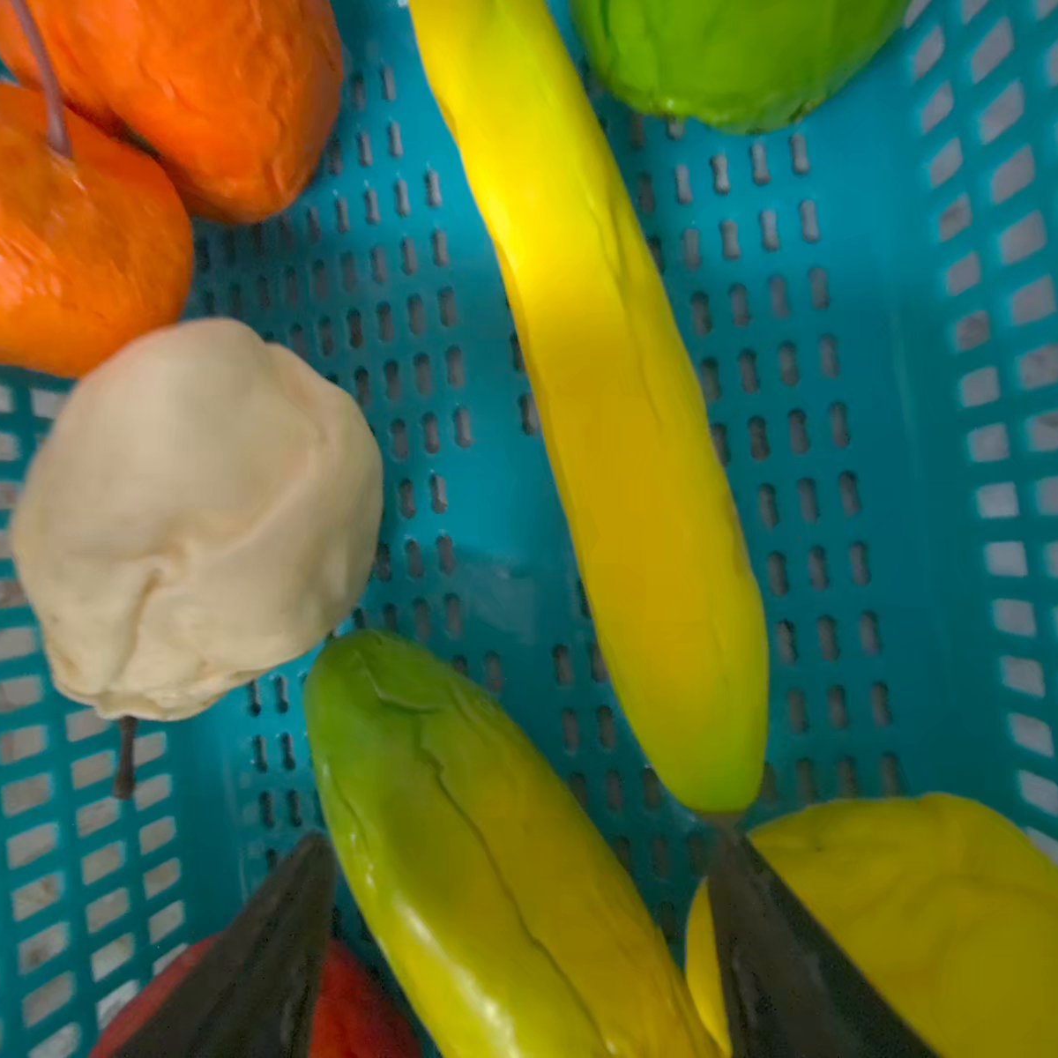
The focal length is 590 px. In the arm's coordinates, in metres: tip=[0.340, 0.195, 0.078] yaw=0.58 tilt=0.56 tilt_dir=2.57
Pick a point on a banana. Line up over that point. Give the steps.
Banana: at (611, 413)
Spot straight below the gripper: (536, 814)
Offset right in the picture ≈ 0.014 m
Offset up in the picture ≈ 0.072 m
Picture right, in the arm's axes = (cos(yaw), sin(yaw)) = (cos(0.58), sin(0.58)) = (0.836, 0.548)
Picture up, in the arm's axes = (-sin(yaw), cos(yaw)) = (-0.548, 0.836)
Move = offset right · picture right + offset up · picture up = 0.014 · (0.836, 0.548) + 0.072 · (-0.548, 0.836) = (-0.028, 0.068) m
New position = tip + move = (0.340, 0.195) + (-0.028, 0.068) = (0.312, 0.263) m
Length of the move = √((-0.028)² + 0.068²) = 0.074 m
Lined up to begin with (within 0.02 m)? 0.074 ≥ 0.02, so no
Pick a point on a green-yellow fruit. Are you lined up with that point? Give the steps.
Green-yellow fruit: at (474, 825)
Spot straight below the gripper: (536, 814)
Offset right in the picture ≈ -0.009 m
Offset up in the picture ≈ 0.000 m
Picture right, in the arm's axes = (cos(yaw), sin(yaw)) = (cos(0.58), sin(0.58)) = (0.836, 0.548)
Picture up, in the arm's axes = (-sin(yaw), cos(yaw)) = (-0.548, 0.836)
Move = offset right · picture right + offset up · picture up = -0.009 · (0.836, 0.548) + 0.000 · (-0.548, 0.836) = (-0.008, -0.005) m
New position = tip + move = (0.340, 0.195) + (-0.008, -0.005) = (0.332, 0.190) m
Length of the move = √((-0.008)² + (-0.005)²) = 0.009 m
Lined up (within 0.02 m)? 0.009 < 0.02, so yes
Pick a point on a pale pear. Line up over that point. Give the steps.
Pale pear: at (199, 523)
Spot straight below the gripper: (536, 814)
Offset right in the picture ≈ -0.056 m
Offset up in the picture ≈ 0.051 m
Picture right, in the arm's axes = (cos(yaw), sin(yaw)) = (cos(0.58), sin(0.58)) = (0.836, 0.548)
Picture up, in the arm's axes = (-sin(yaw), cos(yaw)) = (-0.548, 0.836)
Move = offset right · picture right + offset up · picture up = -0.056 · (0.836, 0.548) + 0.051 · (-0.548, 0.836) = (-0.075, 0.012) m
New position = tip + move = (0.340, 0.195) + (-0.075, 0.012) = (0.265, 0.207) m
Length of the move = √((-0.075)² + 0.012²) = 0.076 m
Lined up to begin with (within 0.02 m)? 0.076 ≥ 0.02, so no
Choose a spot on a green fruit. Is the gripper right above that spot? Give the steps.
Green fruit: at (730, 55)
Spot straight below the gripper: (536, 814)
Offset right in the picture ≈ 0.036 m
Offset up in the picture ≈ 0.130 m
Picture right, in the arm's axes = (cos(yaw), sin(yaw)) = (cos(0.58), sin(0.58)) = (0.836, 0.548)
Picture up, in the arm's axes = (-sin(yaw), cos(yaw)) = (-0.548, 0.836)
Move = offset right · picture right + offset up · picture up = 0.036 · (0.836, 0.548) + 0.130 · (-0.548, 0.836) = (-0.041, 0.128) m
New position = tip + move = (0.340, 0.195) + (-0.041, 0.128) = (0.299, 0.323) m
Length of the move = √((-0.041)² + 0.128²) = 0.134 m
Lined up (within 0.02 m)? 0.134 ≥ 0.02, so no
